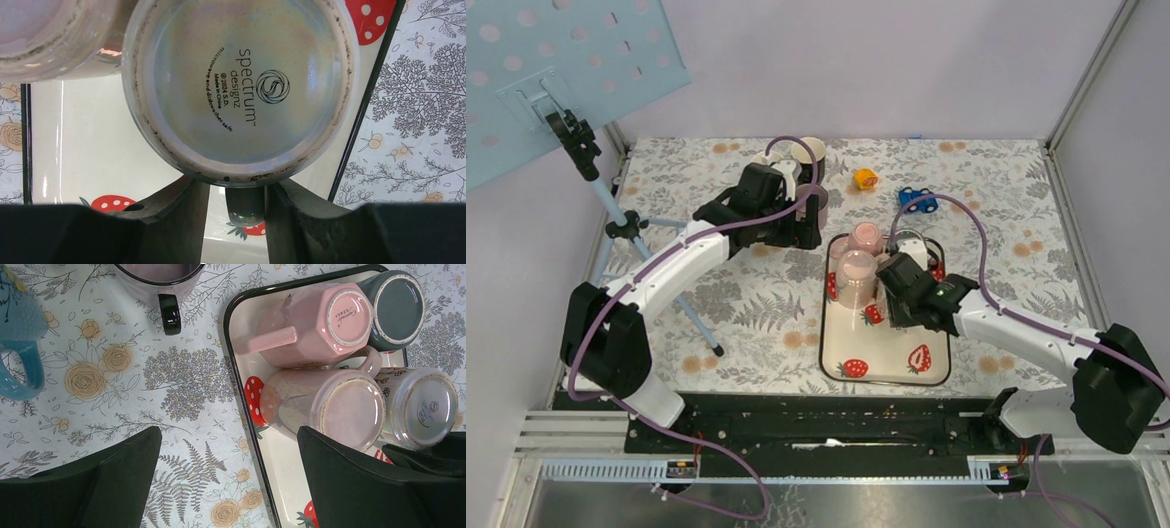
Test item: indicate whether the tray at pixel column 280, row 462 is located left or right of the gripper. -> right
What distance along the pointing axis separates the jaws from the tray at pixel column 280, row 462? Measure in centimetres. No need to be exact. Number only. -> 6
